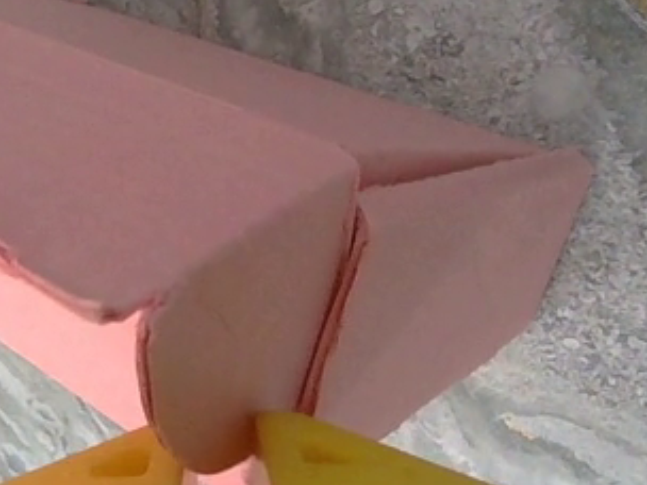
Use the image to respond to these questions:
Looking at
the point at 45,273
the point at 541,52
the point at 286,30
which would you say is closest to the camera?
the point at 45,273

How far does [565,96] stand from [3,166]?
127 millimetres

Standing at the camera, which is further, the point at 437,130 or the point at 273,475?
the point at 437,130

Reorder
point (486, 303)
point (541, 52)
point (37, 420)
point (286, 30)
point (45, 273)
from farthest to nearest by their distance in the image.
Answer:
point (37, 420) → point (286, 30) → point (541, 52) → point (486, 303) → point (45, 273)

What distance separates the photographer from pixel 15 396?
0.928ft

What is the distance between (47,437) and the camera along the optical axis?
0.910ft

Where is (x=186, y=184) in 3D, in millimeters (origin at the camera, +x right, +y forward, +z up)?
(-16, 94, 7)

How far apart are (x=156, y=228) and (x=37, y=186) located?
0.056ft

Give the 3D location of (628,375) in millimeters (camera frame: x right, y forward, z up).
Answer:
(63, 186, -27)

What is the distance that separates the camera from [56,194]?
91 millimetres

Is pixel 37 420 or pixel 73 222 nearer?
pixel 73 222

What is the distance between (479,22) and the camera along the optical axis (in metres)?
0.188

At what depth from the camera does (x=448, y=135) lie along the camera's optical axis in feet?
0.519

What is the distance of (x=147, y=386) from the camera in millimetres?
79

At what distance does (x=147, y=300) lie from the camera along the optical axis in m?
0.077

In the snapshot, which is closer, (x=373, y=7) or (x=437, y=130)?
(x=437, y=130)

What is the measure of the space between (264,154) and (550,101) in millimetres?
102

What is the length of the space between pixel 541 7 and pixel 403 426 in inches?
4.10

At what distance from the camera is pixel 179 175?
0.315 ft

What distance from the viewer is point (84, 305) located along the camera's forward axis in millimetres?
76

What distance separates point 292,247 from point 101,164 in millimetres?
25

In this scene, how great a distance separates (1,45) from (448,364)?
0.094 metres

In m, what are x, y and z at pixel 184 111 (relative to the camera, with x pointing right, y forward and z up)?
(-0.019, 0.110, 0.018)
